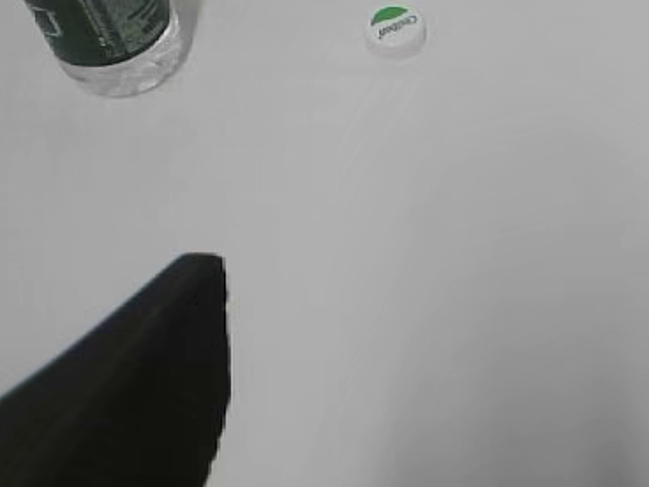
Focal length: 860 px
The distance from the fingertips to the white cap is 12.6 in.
